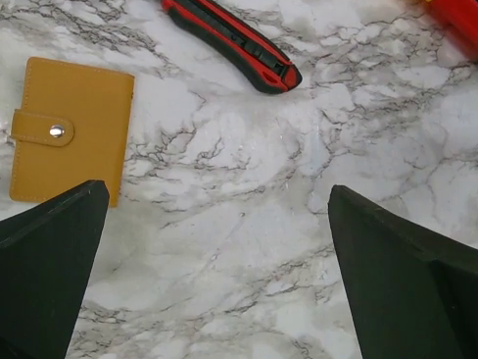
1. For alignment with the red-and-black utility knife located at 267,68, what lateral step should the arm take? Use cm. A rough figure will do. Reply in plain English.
For the fingers to line up with the red-and-black utility knife located at 267,68, the hand should shift 4 cm to the right.
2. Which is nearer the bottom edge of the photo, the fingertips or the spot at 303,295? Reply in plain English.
The spot at 303,295 is closer to the bottom edge than the fingertips.
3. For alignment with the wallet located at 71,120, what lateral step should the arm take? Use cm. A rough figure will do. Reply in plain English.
For the fingers to line up with the wallet located at 71,120, the hand should shift 11 cm to the left.
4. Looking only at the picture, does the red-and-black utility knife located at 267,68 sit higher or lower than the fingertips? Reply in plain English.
The red-and-black utility knife located at 267,68 is higher in the picture.
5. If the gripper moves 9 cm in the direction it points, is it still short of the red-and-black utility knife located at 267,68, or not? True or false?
True.
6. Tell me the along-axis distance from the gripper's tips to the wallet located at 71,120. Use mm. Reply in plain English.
The remaining forward travel before the fingers are even with the wallet located at 71,120 is 114 mm.
